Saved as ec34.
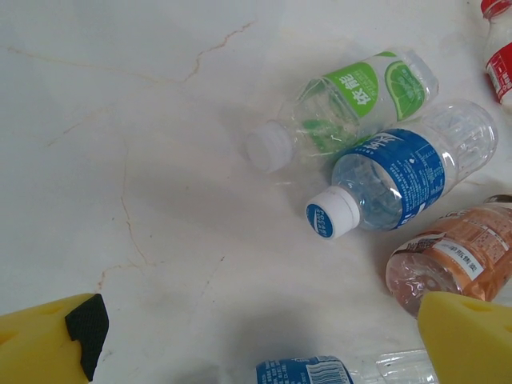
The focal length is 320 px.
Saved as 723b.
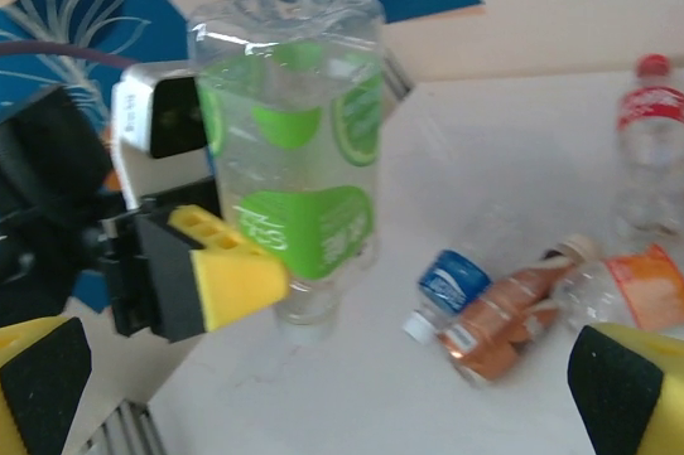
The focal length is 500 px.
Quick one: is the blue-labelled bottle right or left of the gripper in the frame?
right

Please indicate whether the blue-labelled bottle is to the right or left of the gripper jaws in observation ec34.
right

